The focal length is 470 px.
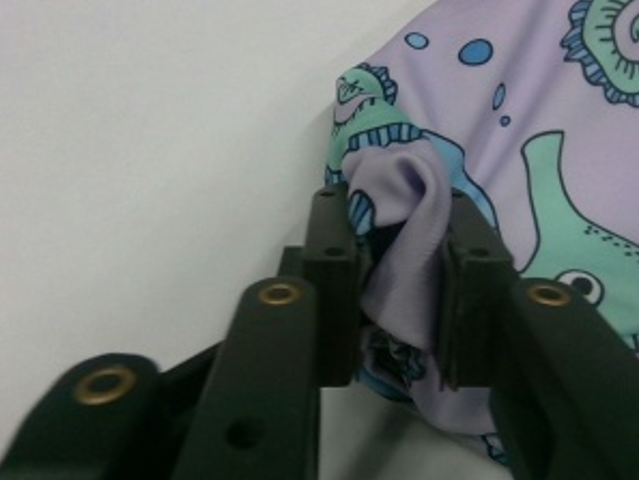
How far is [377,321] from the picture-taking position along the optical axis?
8.7 centimetres

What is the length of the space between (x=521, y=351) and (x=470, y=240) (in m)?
0.024

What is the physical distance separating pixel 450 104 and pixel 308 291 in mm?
77

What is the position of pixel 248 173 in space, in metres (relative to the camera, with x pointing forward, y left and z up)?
(0.124, 0.018, 0.017)

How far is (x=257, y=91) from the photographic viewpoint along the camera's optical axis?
0.136 m

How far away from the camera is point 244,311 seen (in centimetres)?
7.1

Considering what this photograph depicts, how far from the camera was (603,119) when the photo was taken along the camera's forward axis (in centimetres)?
13.5

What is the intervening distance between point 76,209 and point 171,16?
0.229 feet

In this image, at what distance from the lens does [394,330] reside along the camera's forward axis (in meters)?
0.087

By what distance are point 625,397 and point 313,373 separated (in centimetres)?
3.8

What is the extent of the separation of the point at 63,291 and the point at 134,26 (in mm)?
87

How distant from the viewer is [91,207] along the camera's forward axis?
0.404 ft

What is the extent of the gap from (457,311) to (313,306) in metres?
0.025

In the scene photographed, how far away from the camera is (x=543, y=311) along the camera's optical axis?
67mm

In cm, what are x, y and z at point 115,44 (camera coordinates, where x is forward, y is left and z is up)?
(14.7, 6.2, 6.0)

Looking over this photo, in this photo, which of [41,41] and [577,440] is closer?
[577,440]

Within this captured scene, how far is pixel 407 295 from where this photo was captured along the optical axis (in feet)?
0.285

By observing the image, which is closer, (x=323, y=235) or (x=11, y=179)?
(x=323, y=235)

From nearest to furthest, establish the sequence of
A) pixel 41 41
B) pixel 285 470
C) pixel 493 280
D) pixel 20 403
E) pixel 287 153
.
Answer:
pixel 285 470 → pixel 493 280 → pixel 20 403 → pixel 287 153 → pixel 41 41

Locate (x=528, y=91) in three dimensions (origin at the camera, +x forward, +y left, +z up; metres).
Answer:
(0.134, -0.062, 0.044)

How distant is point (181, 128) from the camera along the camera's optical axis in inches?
5.20

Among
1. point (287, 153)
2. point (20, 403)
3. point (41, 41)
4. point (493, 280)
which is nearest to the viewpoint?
point (493, 280)

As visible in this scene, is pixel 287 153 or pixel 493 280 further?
pixel 287 153
